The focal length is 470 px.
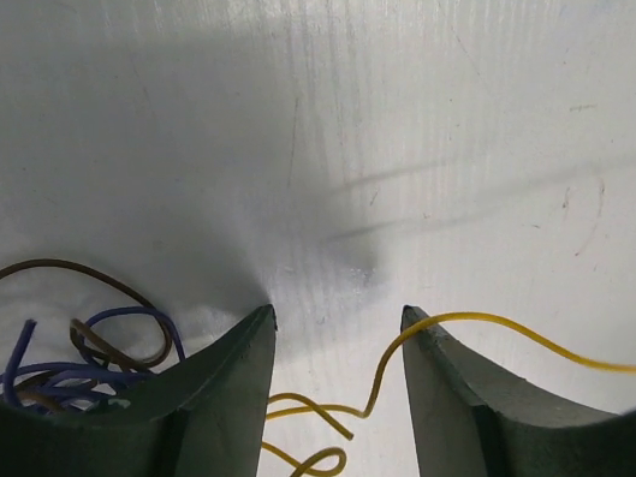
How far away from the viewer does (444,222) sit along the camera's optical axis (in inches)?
6.02

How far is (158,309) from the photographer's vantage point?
13.5 centimetres

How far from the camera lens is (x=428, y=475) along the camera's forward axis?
10.4 centimetres

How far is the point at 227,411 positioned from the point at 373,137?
0.259ft

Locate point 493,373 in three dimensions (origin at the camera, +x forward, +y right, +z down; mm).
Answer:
(88, 34, 26)

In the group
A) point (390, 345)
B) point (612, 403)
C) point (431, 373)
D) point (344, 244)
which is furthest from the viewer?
point (612, 403)

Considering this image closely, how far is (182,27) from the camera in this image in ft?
0.334

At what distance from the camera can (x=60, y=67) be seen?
0.325 feet

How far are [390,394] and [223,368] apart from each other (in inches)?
4.65

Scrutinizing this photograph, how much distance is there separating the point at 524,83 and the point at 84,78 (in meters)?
0.114

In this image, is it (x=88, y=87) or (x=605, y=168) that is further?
(x=605, y=168)

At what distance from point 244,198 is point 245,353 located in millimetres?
42

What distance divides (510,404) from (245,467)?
0.065 meters

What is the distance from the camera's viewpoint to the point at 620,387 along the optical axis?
263 mm

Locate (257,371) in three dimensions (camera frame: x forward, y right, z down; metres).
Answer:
(0.120, -0.015, 0.034)

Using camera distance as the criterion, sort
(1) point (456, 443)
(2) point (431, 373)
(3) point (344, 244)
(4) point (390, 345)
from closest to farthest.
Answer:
(1) point (456, 443), (2) point (431, 373), (3) point (344, 244), (4) point (390, 345)

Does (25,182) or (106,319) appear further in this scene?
(106,319)

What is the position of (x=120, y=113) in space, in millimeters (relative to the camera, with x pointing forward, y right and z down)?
(107, -43, -27)

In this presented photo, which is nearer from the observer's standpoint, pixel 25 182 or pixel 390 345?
pixel 25 182

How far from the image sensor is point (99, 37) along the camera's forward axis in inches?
3.87

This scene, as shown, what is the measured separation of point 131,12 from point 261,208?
0.054 meters

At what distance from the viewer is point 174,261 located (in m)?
0.130

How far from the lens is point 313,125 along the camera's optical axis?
12.2 cm
